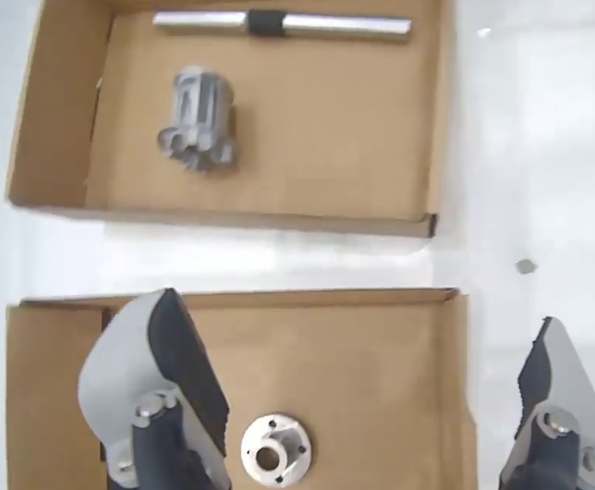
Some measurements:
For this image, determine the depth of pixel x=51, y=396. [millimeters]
260 mm
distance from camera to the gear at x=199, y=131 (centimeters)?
29.0 cm
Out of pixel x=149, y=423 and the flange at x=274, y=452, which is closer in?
pixel x=149, y=423
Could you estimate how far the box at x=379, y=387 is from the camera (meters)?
0.253 m
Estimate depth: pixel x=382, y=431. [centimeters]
24.7 cm
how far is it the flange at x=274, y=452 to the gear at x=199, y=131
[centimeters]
24.6 cm
